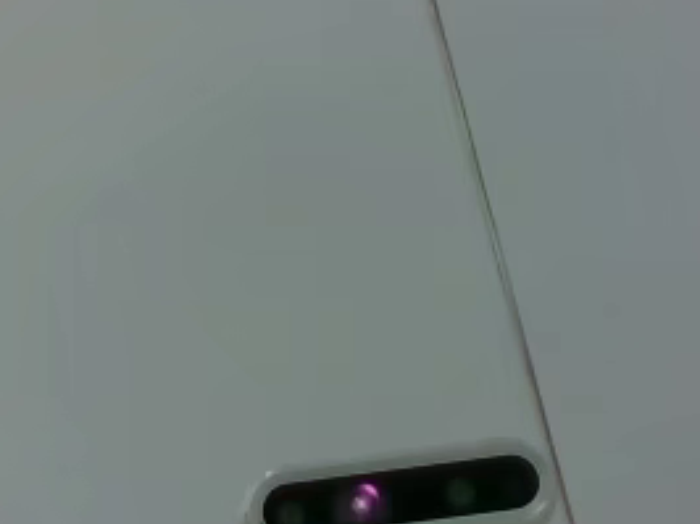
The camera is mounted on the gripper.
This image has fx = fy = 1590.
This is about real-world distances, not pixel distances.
Query: What's the spatial distance between the spot at pixel (659,391) and the spot at pixel (64,467)?
Result: 30.1cm.
Query: So is the spot at pixel (335,333) further from the camera than 100cm, would you say?
Result: Nope.
Query: Need depth of the spot at pixel (622,317) from the camera.
Result: 79.9cm.
Query: How far back from the lens is the spot at pixel (551,214)?
Result: 80.2cm.
Query: How far is the spot at pixel (64,467) from where the picture was taken?
Result: 79.9cm.
